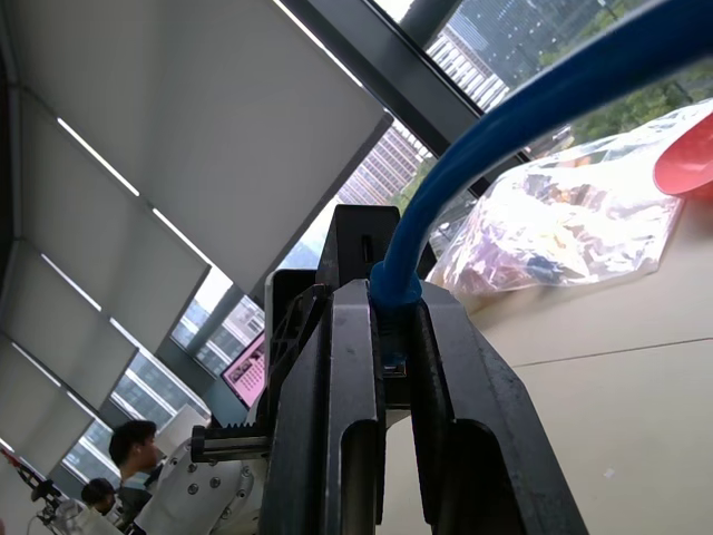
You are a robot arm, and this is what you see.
depth from camera for point [432, 496] Answer: approximately 6.6 cm
Which one is more in the foreground, point [654, 169] or point [643, 346]? Answer: point [643, 346]
the camera and point [487, 266] more than 100 cm apart? Answer: nope
Is point [579, 301] less than 73 cm away from where the picture was taken? Answer: yep
Depth to point [381, 392], please. Answer: approximately 6.4 cm
